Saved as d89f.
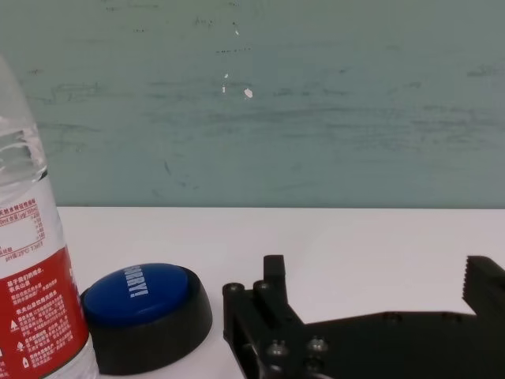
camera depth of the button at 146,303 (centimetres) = 27.8
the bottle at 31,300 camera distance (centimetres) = 21.3
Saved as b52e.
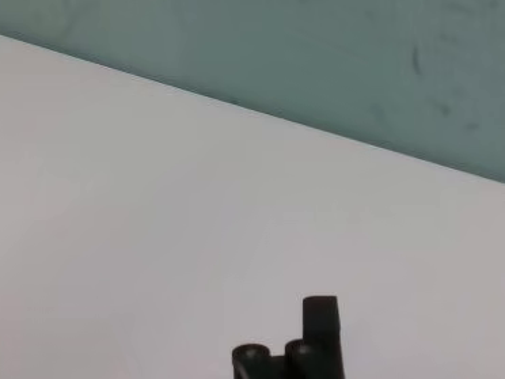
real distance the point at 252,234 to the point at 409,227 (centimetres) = 6.6
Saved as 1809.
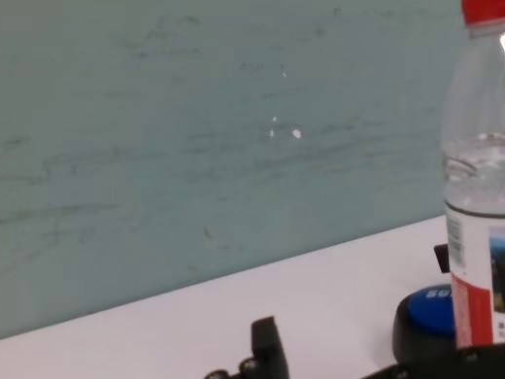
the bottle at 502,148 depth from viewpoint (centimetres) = 25.1
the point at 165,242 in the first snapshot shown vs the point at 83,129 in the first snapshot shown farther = point at 83,129 in the first snapshot shown
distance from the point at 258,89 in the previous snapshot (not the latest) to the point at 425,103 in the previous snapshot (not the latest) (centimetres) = 10.6
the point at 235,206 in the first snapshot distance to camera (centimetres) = 53.1
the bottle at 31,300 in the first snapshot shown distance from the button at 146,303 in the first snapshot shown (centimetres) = 7.6
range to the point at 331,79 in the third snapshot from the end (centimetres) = 45.5
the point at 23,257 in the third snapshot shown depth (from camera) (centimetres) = 49.4
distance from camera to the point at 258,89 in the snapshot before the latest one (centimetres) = 45.8
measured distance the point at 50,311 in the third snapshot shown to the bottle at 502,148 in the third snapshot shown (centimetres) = 40.4
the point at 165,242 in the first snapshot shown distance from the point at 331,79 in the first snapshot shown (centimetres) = 22.2
